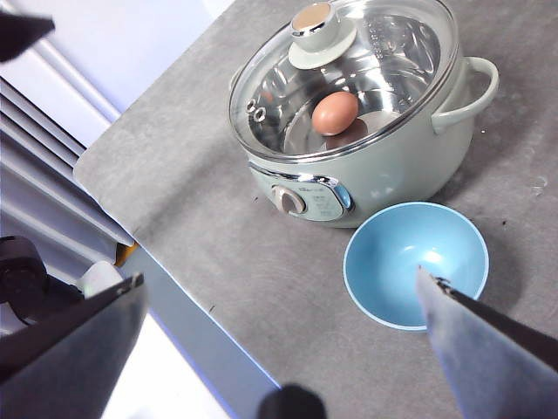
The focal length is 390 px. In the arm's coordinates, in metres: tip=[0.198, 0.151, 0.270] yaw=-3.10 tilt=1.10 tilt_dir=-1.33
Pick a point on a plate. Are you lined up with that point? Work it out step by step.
Plate: at (415, 262)
Going straight down, the gripper lands: below the image
Gap right in the image ~ 0.042 m
Gap up in the image ~ 0.139 m
Image right, in the arm's axes = (cos(yaw), sin(yaw)) = (cos(-3.10), sin(-3.10)) = (-0.999, -0.042)
Image up, in the arm's axes = (-sin(yaw), cos(yaw)) = (0.042, -0.999)
Move = gap right * image right + gap up * image up = 0.042 * (-0.999, -0.042) + 0.139 * (0.042, -0.999) = (-0.036, -0.141) m
Goal = tip + move = (0.198, 0.151) + (-0.036, -0.141) = (0.162, 0.010) m
Distance to move = sqrt((-0.036)**2 + (-0.141)**2) = 0.146 m
Lined up (within 0.02 m)? 0.146 >= 0.02, so no
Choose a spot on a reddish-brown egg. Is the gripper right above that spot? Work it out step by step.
Reddish-brown egg: at (336, 113)
Going straight down, the gripper lands: below the image
Gap right in the image ~ -0.003 m
Gap up in the image ~ 0.299 m
Image right, in the arm's axes = (cos(yaw), sin(yaw)) = (cos(-3.10), sin(-3.10)) = (-0.999, -0.042)
Image up, in the arm's axes = (-sin(yaw), cos(yaw)) = (0.042, -0.999)
Move = gap right * image right + gap up * image up = -0.003 * (-0.999, -0.042) + 0.299 * (0.042, -0.999) = (0.016, -0.299) m
Goal = tip + move = (0.198, 0.151) + (0.016, -0.299) = (0.214, -0.148) m
Distance to move = sqrt(0.016**2 + (-0.299)**2) = 0.299 m
Lined up (within 0.02 m)? 0.299 >= 0.02, so no
